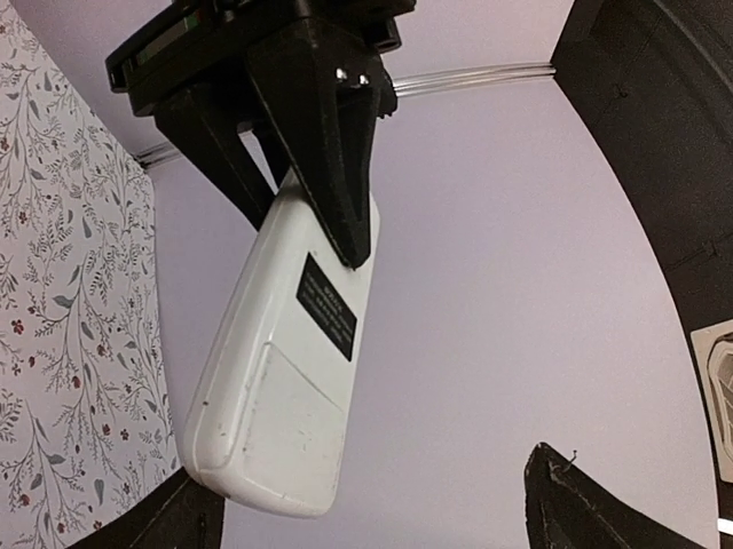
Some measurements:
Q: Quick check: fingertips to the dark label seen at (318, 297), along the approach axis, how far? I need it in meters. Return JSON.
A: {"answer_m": 0.035}
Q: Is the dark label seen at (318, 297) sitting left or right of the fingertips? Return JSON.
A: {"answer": "left"}
